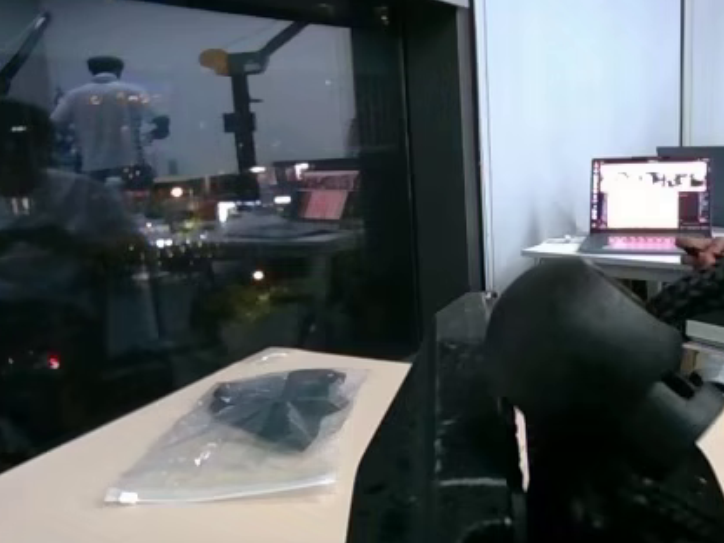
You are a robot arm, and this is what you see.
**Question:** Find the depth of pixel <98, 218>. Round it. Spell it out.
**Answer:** one hundred eleven centimetres

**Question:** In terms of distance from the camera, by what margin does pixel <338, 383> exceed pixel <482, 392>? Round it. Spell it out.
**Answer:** sixty-five centimetres

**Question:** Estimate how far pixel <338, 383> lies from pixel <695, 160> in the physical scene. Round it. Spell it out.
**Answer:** one hundred eight centimetres

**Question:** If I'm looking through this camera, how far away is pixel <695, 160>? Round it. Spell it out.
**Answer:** one hundred forty-two centimetres

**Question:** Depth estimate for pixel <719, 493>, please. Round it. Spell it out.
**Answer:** six centimetres

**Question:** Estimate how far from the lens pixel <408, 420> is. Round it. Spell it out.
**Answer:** seven centimetres

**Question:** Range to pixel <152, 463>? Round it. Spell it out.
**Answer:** sixty-one centimetres

